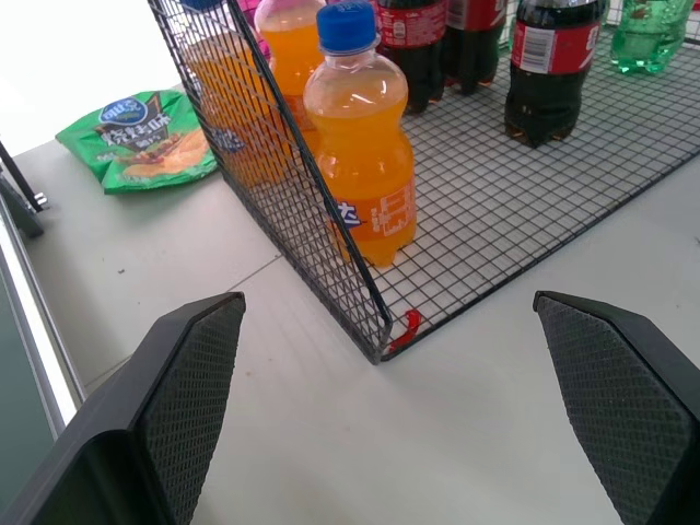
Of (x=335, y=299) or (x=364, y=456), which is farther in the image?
(x=335, y=299)

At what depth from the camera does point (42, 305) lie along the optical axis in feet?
0.782

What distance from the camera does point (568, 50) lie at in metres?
0.305

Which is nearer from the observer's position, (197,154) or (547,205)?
(547,205)

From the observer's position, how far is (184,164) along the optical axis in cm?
41.9

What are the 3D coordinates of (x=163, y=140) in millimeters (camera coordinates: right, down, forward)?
(-196, -132, 455)

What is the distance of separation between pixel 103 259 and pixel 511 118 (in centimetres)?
36.7

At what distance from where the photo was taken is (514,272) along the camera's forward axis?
0.911 ft

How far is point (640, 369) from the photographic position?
68 mm

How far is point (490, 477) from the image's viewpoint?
200 mm

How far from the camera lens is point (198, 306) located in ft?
0.287

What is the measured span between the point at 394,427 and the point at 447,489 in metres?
0.039

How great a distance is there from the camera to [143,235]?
372 mm

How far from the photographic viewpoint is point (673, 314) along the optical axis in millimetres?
241

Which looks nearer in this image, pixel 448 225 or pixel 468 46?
pixel 448 225

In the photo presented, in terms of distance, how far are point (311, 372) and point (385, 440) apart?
60 millimetres

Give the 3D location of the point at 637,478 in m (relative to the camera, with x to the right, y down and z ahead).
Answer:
(0.047, 0.035, 0.068)

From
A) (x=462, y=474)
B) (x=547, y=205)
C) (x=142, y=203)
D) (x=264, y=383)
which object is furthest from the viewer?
(x=142, y=203)

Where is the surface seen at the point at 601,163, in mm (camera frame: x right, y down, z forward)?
(204, -81, 342)

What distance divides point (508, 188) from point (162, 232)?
291 mm

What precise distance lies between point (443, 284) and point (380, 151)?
99 millimetres

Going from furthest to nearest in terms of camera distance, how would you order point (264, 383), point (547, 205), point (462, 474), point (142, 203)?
point (142, 203) → point (547, 205) → point (264, 383) → point (462, 474)

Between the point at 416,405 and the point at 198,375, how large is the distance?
0.575ft
